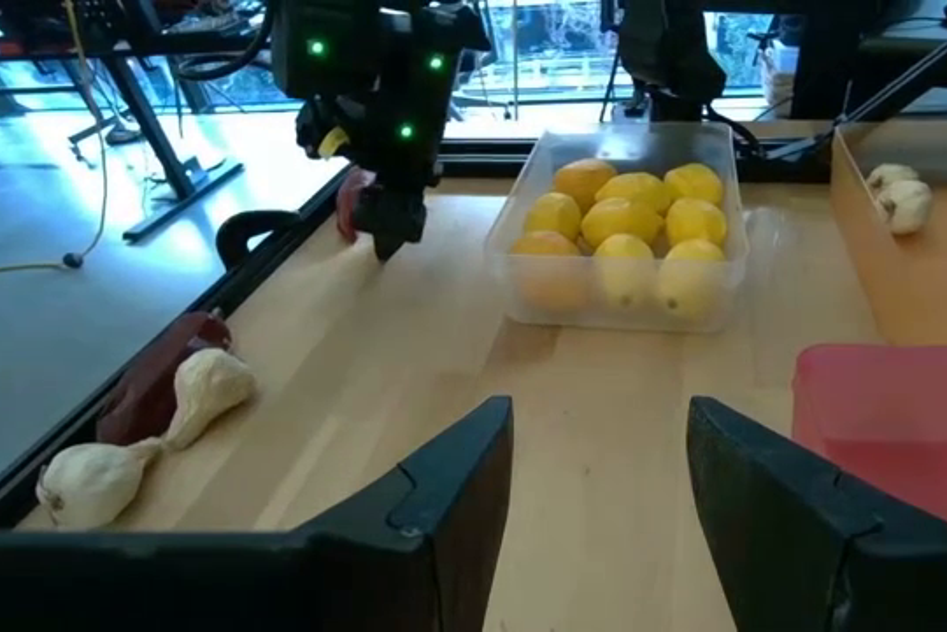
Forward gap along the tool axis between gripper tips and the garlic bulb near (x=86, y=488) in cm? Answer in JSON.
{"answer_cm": 16.2}
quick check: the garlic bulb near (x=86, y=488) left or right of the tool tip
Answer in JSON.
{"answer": "left"}
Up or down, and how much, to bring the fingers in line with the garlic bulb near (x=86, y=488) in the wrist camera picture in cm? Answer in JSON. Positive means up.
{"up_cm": -13.7}
